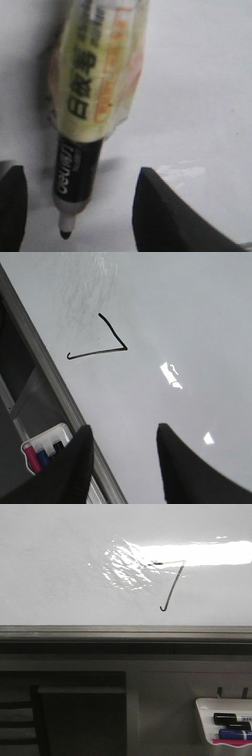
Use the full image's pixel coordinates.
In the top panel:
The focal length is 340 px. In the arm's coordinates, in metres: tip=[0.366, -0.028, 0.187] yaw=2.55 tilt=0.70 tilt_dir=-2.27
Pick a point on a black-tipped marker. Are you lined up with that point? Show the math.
Black-tipped marker: pixel (77, 176)
Spot straight below the gripper: (82, 191)
Offset right in the picture ≈ -0.001 m
Offset up in the picture ≈ 0.004 m
Picture right, in the arm's axes = (cos(yaw), sin(yaw)) = (cos(2.55), sin(2.55)) = (-0.830, 0.558)
Picture up, in the arm's axes = (-sin(yaw), cos(yaw)) = (-0.558, -0.830)
Move = offset right · picture right + offset up · picture up = -0.001 · (-0.830, 0.558) + 0.004 · (-0.558, -0.830) = (-0.001, -0.004) m
Goal = tip + move = (0.366, -0.028) + (-0.001, -0.004) = (0.365, -0.032) m
Distance to move = √((-0.001)² + (-0.004)²) = 0.004 m
Lined up (within 0.02 m)? 0.004 < 0.02, so yes
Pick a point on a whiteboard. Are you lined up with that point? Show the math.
Whiteboard: pixel (221, 66)
Spot straight below the gripper: (82, 191)
Offset right in the picture ≈ 0.047 m
Offset up in the picture ≈ 0.043 m
Picture right, in the arm's axes = (cos(yaw), sin(yaw)) = (cos(2.55), sin(2.55)) = (-0.830, 0.558)
Picture up, in the arm's axes = (-sin(yaw), cos(yaw)) = (-0.558, -0.830)
Move = offset right · picture right + offset up · picture up = 0.047 · (-0.830, 0.558) + 0.043 · (-0.558, -0.830) = (-0.063, -0.009) m
Goal = tip + move = (0.366, -0.028) + (-0.063, -0.009) = (0.303, -0.037) m
Distance to move = √((-0.063)² + (-0.009)²) = 0.064 m
Lined up (within 0.02 m)? 0.064 ≥ 0.02, so no
